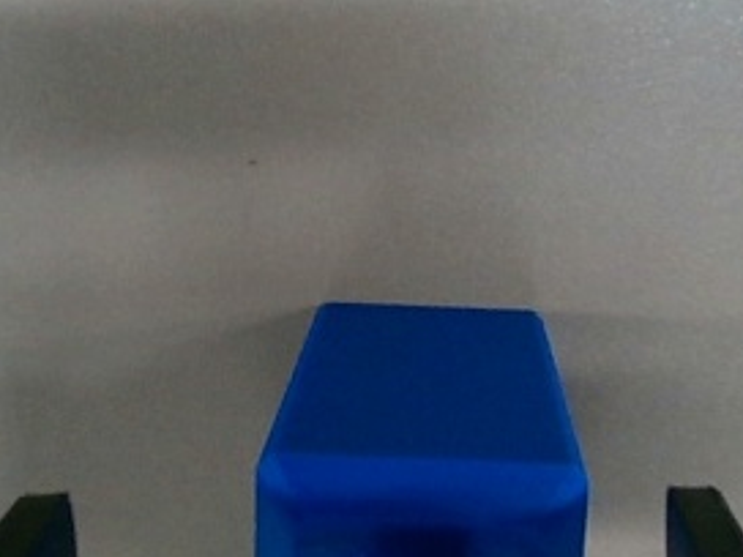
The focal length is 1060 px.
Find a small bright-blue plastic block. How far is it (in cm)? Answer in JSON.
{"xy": [419, 468], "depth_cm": 14.7}
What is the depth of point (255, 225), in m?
0.210
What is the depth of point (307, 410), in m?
0.163
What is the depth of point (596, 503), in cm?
21.9
